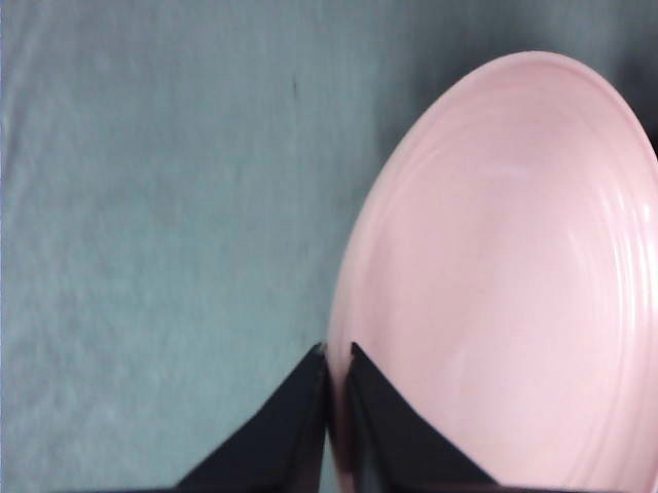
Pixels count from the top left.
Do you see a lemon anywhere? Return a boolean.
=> False
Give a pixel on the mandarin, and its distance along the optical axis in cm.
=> I'd need a view that shows the mandarin, and this one doesn't.
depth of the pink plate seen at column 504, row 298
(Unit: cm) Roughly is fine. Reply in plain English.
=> The camera is 18 centimeters from the pink plate seen at column 504, row 298.
